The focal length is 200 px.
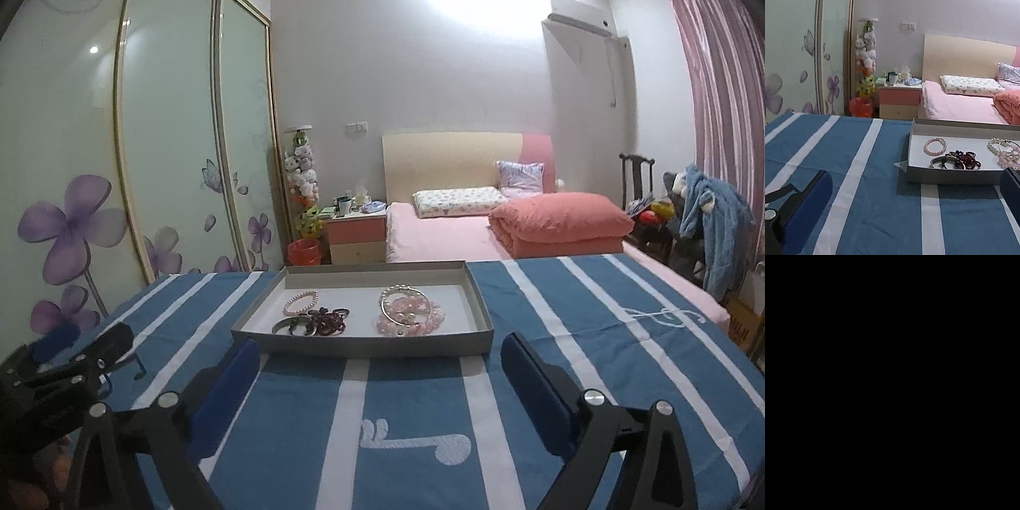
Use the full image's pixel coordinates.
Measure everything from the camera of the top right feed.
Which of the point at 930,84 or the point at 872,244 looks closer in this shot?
the point at 872,244

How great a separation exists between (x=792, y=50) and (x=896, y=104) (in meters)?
1.271

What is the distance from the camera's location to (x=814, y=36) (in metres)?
1.393

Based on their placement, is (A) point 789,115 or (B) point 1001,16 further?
(B) point 1001,16

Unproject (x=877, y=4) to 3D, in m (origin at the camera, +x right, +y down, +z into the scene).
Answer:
(-0.214, -1.419, 2.035)

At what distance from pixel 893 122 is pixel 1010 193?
0.471 meters

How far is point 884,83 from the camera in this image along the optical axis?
210.5cm

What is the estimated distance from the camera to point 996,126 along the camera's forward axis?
0.473m

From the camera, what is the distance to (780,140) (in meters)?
0.430

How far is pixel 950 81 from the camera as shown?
6.578 feet

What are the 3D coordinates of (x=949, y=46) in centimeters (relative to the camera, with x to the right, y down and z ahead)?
(63.6, -93.1, 210.8)

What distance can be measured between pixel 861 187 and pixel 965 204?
16.5 cm

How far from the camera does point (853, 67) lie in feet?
7.485

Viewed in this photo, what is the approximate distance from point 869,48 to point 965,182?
2.040m

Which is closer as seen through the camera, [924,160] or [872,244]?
[872,244]

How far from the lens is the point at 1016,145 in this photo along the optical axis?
16.96 inches

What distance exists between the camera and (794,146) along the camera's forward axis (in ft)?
1.360
